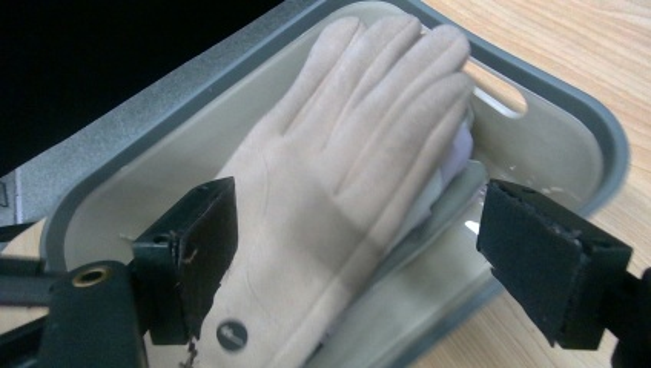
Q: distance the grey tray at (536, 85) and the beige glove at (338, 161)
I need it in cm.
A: 10.5 centimeters
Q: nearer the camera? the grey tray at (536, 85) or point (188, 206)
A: point (188, 206)
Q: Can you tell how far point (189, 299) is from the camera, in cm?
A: 6.9 centimeters
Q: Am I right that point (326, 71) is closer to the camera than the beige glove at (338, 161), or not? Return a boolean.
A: false
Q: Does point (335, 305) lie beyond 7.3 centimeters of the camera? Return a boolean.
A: true
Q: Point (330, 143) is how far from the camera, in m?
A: 0.143 meters
